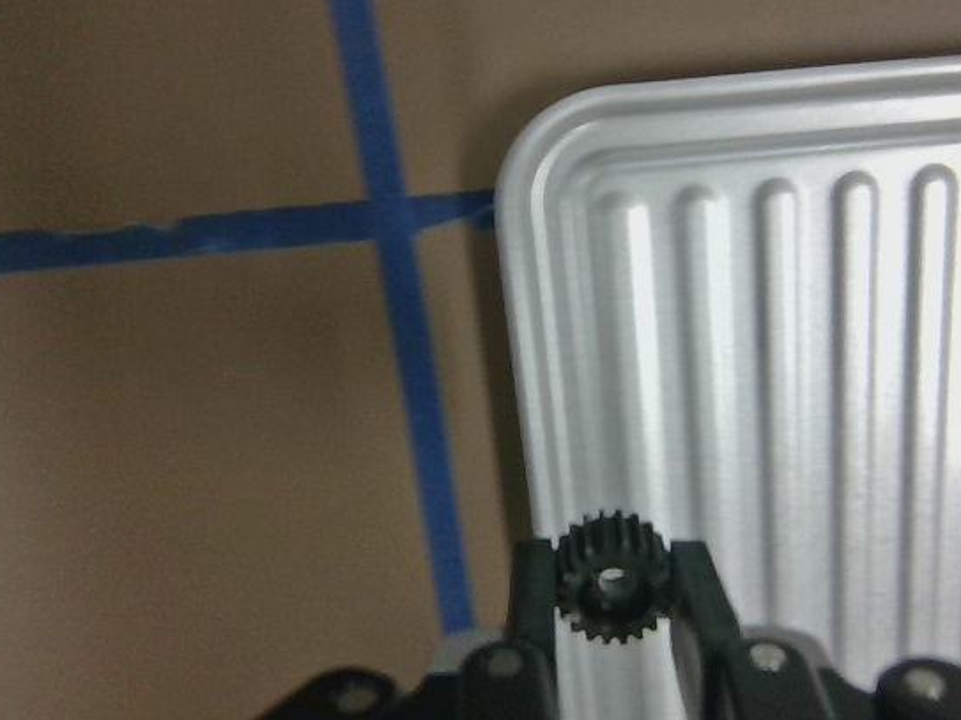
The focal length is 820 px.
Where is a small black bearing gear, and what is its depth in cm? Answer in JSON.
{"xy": [611, 561], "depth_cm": 14.8}
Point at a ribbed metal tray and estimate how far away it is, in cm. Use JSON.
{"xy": [813, 296], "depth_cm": 21.6}
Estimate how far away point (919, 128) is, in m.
0.21
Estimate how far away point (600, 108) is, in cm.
19.7
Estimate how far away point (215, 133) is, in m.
0.20
